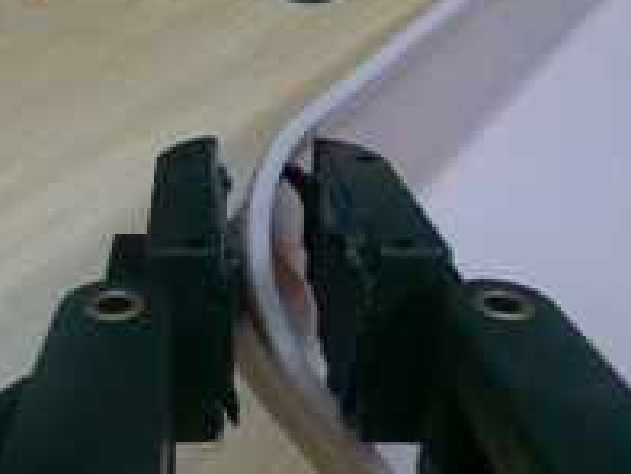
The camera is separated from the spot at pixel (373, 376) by 3.5in.
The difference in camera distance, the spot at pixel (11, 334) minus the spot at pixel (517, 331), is 6.8in.
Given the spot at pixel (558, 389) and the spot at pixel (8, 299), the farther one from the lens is the spot at pixel (8, 299).
